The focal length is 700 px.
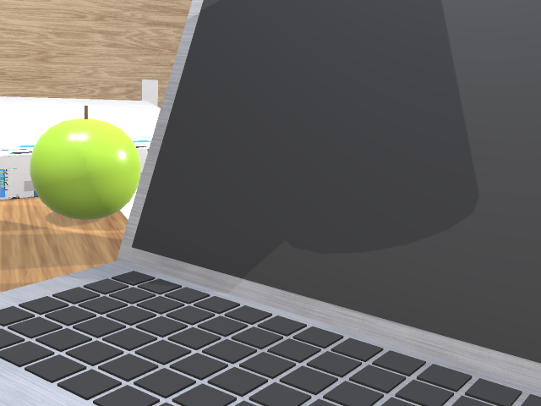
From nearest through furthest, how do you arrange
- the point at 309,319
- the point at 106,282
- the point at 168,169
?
the point at 309,319, the point at 106,282, the point at 168,169

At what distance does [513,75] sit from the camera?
11.98 inches

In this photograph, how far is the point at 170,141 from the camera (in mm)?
399

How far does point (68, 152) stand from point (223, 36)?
166mm

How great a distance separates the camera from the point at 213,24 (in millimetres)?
403

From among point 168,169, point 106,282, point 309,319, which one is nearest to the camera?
point 309,319

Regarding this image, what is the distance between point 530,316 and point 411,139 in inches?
3.67

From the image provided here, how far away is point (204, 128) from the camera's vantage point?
38.8 cm

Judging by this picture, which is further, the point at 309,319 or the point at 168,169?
the point at 168,169

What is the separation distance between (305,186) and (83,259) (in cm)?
16.9

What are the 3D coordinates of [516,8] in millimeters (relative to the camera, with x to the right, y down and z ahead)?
(108, -85, 311)

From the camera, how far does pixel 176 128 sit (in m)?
0.399

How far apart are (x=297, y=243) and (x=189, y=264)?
6.6 cm

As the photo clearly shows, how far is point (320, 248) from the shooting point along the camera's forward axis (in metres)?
0.333

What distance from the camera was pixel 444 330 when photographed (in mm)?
294

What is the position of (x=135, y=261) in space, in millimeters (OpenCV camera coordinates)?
(-76, 33, 393)

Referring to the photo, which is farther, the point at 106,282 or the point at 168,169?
the point at 168,169

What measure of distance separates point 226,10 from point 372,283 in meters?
0.183

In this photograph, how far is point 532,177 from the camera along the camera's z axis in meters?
0.290

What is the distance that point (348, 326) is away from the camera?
317 millimetres

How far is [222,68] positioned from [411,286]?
0.165 m

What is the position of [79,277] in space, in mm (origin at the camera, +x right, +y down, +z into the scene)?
(-100, 39, 366)
